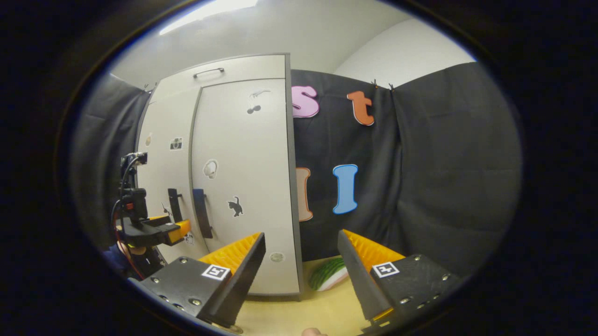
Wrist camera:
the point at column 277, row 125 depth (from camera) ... 371 mm
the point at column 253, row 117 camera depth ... 360 mm
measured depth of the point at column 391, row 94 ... 826 mm
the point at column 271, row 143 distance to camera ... 368 mm
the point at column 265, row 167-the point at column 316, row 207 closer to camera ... The point at column 265, row 167
